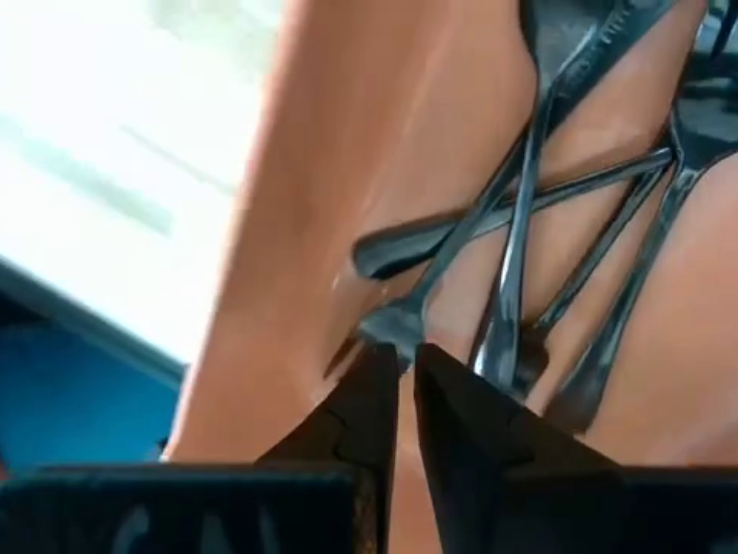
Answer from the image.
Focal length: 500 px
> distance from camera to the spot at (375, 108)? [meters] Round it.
It's about 0.14 m away.
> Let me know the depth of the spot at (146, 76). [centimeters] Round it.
Depth: 16 cm.
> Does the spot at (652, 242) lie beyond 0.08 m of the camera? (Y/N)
Y
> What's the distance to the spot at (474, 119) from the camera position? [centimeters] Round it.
It's about 14 cm away.
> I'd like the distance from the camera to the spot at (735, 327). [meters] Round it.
The camera is 0.15 m from the spot at (735, 327).
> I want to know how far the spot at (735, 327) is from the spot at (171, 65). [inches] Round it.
approx 7 in
